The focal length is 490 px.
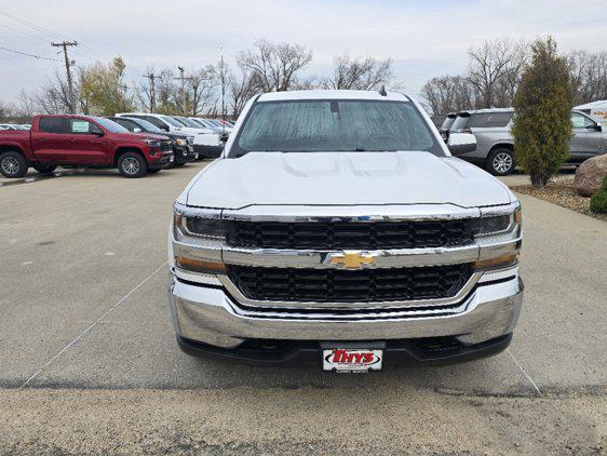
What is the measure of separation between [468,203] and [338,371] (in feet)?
3.52

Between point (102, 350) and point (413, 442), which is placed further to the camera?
point (102, 350)

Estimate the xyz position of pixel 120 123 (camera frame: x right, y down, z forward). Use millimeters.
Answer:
(-6153, -3507, 16647)

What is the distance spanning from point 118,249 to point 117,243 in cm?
33

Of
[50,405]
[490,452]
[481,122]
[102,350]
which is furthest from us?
[481,122]

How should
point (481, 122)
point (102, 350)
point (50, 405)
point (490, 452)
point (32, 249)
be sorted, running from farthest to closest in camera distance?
point (481, 122) → point (32, 249) → point (102, 350) → point (50, 405) → point (490, 452)

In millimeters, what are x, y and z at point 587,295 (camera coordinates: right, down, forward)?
(2622, 624, 4428)

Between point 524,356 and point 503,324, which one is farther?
point 524,356

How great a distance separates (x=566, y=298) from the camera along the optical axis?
4349 mm

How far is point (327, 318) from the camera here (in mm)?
2387

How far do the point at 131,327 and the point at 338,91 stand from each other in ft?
9.02

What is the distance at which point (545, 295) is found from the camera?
175 inches

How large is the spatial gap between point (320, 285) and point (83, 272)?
12.4ft

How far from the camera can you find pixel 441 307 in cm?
245

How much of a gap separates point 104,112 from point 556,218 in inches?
1808

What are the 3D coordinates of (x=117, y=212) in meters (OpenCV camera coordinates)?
(-3.37, -0.28, 8.96)

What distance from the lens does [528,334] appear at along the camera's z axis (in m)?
3.64

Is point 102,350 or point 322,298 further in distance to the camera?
point 102,350

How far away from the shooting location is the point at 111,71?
52.0m

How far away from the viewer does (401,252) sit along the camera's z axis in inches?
92.2

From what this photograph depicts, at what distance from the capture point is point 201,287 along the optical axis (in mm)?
2514

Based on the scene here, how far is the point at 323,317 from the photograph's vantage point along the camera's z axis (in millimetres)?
2392

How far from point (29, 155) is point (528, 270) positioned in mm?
14596
